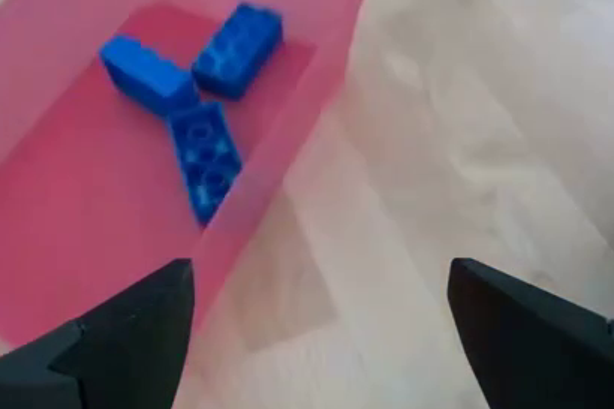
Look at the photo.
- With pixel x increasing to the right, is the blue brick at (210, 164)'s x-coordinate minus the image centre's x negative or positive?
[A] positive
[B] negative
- [B]
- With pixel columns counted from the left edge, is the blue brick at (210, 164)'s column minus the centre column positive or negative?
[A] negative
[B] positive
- [A]
